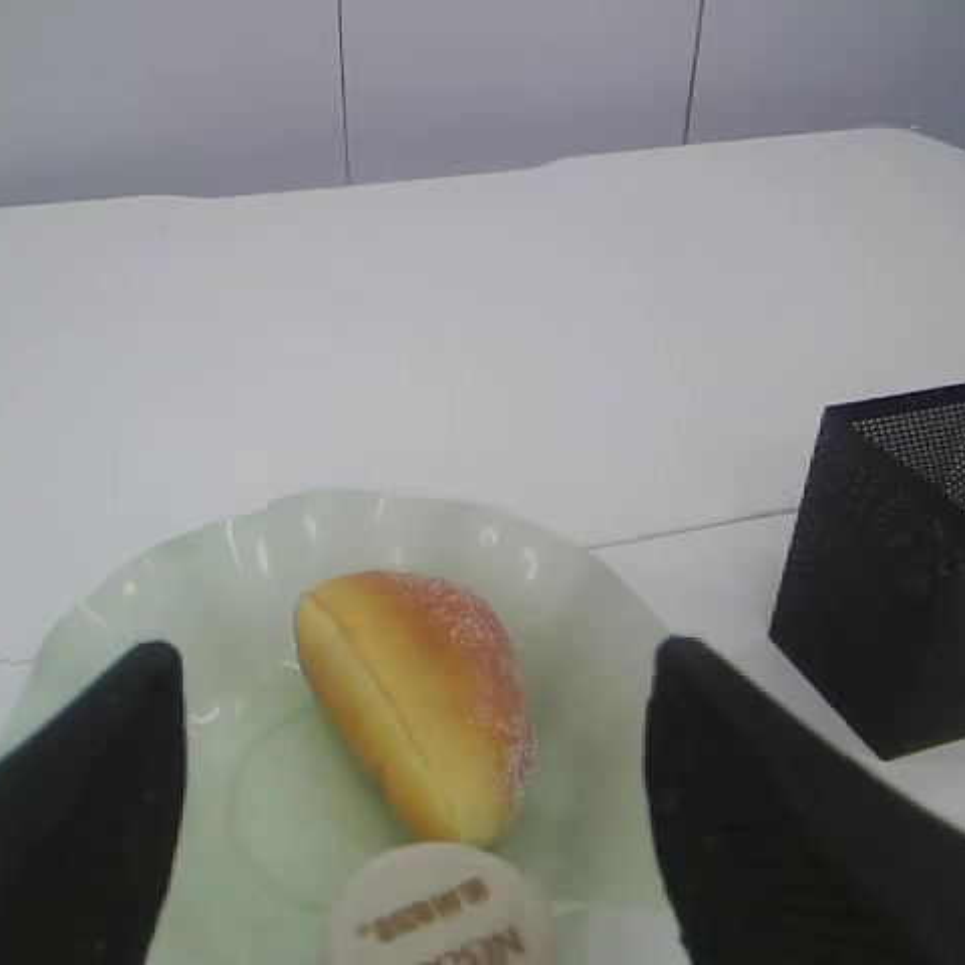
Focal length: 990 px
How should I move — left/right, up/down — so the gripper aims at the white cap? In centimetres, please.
right by 0, down by 3
